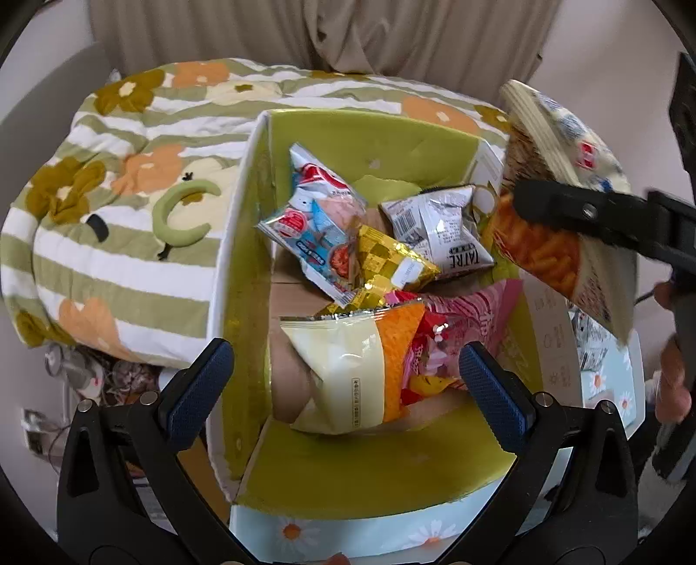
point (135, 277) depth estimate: 44.1 cm
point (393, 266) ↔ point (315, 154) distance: 14.0 cm
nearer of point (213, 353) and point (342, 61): point (213, 353)
